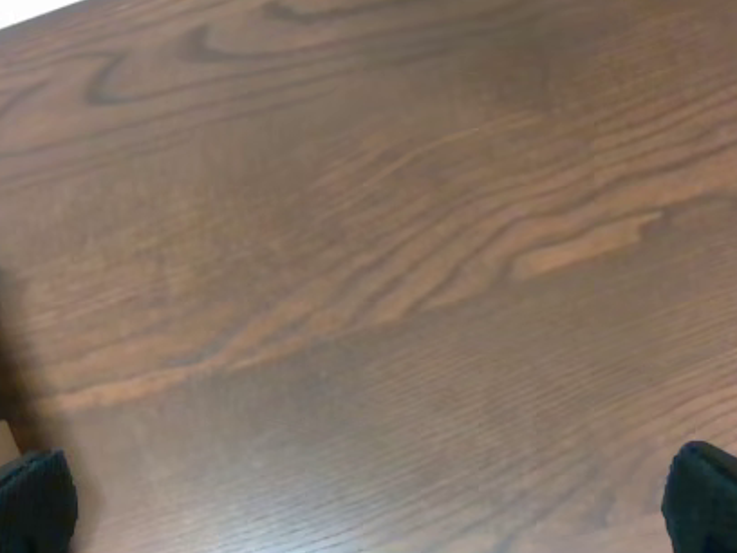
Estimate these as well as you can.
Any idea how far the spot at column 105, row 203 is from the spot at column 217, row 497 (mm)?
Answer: 250 mm
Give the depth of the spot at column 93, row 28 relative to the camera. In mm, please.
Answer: 504 mm
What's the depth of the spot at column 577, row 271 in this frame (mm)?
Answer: 432 mm
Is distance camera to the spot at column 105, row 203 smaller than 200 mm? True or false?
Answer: false
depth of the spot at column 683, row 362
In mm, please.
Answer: 415 mm
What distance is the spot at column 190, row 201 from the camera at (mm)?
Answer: 469 mm
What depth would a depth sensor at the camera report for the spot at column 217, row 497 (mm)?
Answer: 427 mm
